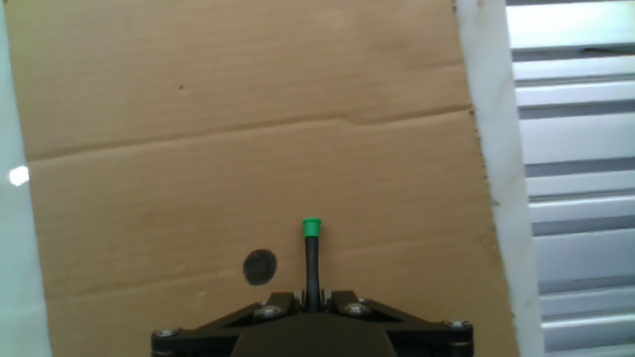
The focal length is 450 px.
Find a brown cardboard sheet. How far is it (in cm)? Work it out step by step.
Position in the image: (228, 118)
Edges: (32, 178), (484, 178)
Span in pixels = 484 − 32 = 452 px
Physical span ≈ 28.9 cm
Depth = focal length × physical span ÷ span in pixels = 450 × 28.9 ÷ 452 = 28.8 cm
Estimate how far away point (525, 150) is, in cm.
30.7
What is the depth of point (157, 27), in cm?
28.9
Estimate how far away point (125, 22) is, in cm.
28.8
